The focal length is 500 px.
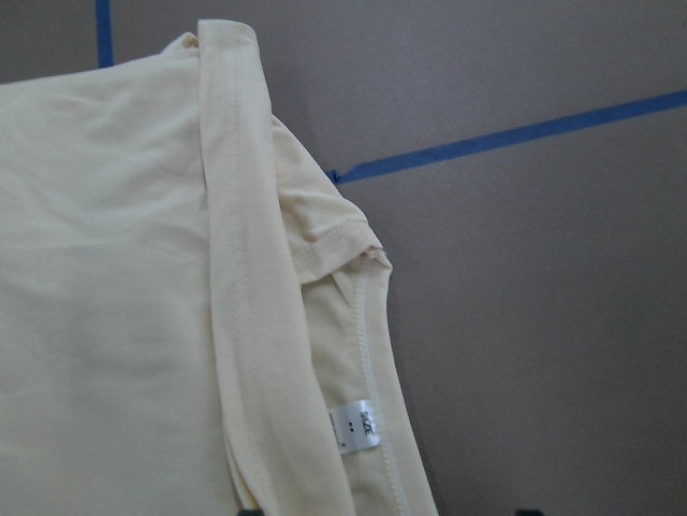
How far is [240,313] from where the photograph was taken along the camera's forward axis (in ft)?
0.800

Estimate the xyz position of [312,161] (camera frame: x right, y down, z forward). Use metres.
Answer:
(-0.018, -0.054, 0.282)

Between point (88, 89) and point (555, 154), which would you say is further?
point (88, 89)

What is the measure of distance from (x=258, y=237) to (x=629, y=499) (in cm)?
20.9

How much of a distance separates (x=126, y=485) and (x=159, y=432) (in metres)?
0.025

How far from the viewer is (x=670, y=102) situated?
0.287 metres

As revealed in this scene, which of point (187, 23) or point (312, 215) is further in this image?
point (187, 23)

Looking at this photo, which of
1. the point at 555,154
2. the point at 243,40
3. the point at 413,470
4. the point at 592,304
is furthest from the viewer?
the point at 243,40

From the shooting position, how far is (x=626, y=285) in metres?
0.249

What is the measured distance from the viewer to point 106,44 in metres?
0.335

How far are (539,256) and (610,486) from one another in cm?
11.0

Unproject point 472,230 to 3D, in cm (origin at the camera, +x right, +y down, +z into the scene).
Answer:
(6.8, -1.4, 26.5)

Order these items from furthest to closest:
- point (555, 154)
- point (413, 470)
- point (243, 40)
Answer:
point (243, 40), point (555, 154), point (413, 470)

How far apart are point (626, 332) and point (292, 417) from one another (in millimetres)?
165

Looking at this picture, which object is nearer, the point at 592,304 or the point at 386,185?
the point at 592,304

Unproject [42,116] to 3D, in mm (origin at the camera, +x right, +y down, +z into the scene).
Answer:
(-182, -84, 297)

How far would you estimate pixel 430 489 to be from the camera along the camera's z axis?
0.720 feet

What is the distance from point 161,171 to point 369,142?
123mm

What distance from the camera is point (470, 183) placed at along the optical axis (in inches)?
10.86

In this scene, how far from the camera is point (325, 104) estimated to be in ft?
0.995

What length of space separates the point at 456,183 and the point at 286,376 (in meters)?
0.139

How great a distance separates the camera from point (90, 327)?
243 mm

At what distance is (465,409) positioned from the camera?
9.10 inches
